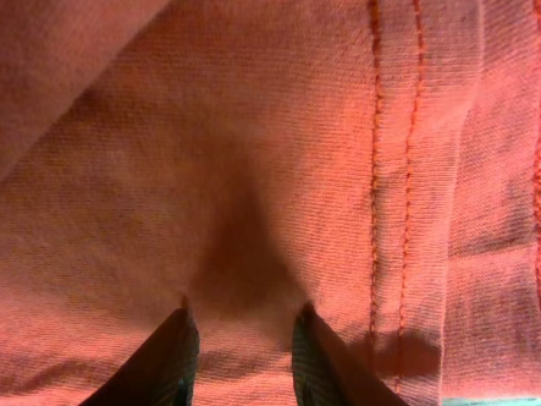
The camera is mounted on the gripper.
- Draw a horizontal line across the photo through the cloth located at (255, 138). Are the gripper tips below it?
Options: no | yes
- yes
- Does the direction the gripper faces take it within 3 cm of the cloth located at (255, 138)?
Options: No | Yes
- No
